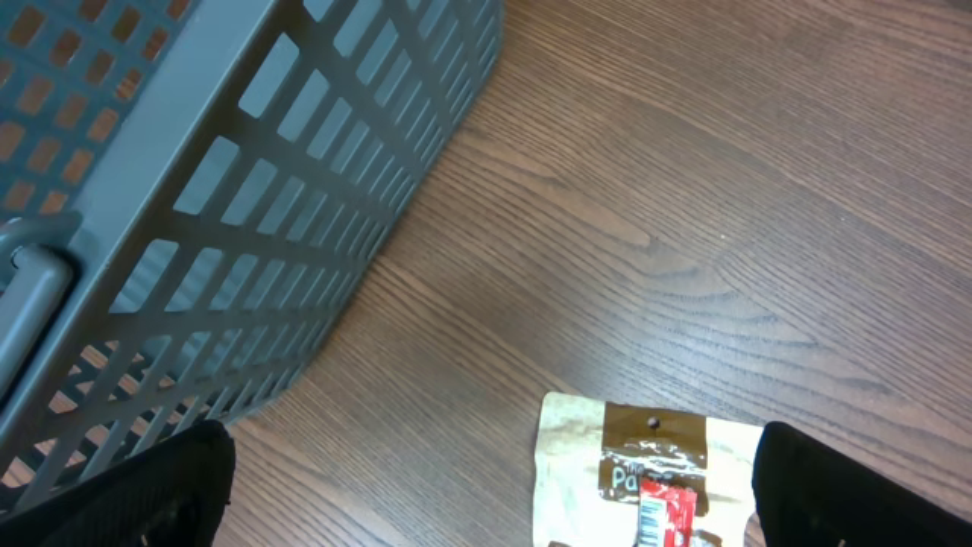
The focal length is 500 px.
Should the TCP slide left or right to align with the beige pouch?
right

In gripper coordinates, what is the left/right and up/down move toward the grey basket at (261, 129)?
2.9 inches to the left; 1.7 inches up

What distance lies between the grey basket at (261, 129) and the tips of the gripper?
5.0 inches

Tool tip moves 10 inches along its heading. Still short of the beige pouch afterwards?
nope

